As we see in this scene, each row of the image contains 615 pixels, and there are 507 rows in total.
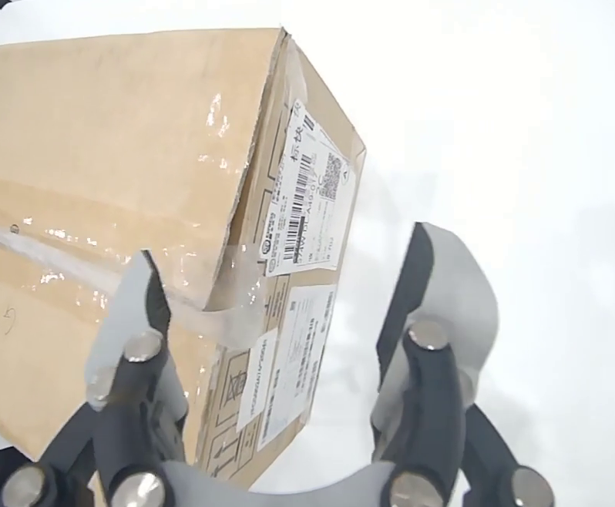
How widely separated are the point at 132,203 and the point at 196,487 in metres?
0.13

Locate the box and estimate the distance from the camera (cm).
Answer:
(84, 163), 17.9 cm

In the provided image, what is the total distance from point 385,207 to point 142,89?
0.628 ft

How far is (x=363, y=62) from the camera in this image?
0.30 meters

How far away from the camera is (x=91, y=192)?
17.6 centimetres

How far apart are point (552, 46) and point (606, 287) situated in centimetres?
16.8

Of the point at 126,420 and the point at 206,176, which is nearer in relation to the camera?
the point at 126,420

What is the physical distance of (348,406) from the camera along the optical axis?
0.30 meters

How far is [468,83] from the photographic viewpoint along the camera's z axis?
0.27 m

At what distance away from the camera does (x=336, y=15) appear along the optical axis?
305mm

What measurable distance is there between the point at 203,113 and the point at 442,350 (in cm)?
13.0

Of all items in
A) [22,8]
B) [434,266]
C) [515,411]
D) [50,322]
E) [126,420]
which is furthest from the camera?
[22,8]

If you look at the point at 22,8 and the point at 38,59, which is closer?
the point at 38,59

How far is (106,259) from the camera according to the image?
0.17m

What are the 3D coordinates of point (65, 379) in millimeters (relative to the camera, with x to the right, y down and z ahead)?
(-123, 65, 185)

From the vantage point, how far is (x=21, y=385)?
0.653ft

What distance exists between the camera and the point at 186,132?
0.16m

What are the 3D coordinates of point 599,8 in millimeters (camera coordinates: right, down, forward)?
(202, -167, 235)
